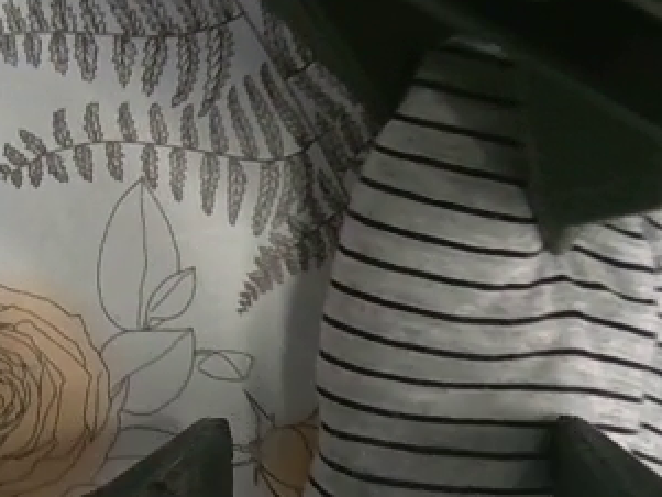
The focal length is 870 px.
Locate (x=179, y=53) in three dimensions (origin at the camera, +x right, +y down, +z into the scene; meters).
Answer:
(-0.025, -0.033, 0.153)

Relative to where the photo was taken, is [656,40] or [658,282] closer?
[656,40]

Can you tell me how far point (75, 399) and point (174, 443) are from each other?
0.029 metres

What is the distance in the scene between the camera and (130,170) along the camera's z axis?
0.151 meters

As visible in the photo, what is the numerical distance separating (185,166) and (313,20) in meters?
0.043

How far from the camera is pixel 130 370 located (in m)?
0.152

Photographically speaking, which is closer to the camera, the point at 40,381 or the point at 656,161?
the point at 656,161

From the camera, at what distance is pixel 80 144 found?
0.148m

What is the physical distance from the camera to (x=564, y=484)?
13.5cm

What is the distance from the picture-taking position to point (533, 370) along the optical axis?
5.67 inches

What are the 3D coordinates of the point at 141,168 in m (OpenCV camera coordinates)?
(-0.032, -0.013, 0.151)

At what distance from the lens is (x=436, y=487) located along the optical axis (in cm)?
14.4

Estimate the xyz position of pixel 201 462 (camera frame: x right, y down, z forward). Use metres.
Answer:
(-0.019, 0.031, 0.125)

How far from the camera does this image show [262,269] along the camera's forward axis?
6.29 inches

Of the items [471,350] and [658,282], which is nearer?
[471,350]

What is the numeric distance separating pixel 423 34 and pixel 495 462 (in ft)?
0.235

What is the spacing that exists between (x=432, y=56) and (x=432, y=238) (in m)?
0.029

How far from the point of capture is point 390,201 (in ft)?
0.467

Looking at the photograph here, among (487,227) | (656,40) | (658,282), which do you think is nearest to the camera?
(656,40)

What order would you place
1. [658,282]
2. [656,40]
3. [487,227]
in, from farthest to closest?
[658,282] > [487,227] > [656,40]

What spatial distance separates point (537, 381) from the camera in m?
0.144

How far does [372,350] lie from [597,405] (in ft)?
0.137

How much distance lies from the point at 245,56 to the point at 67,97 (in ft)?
0.102
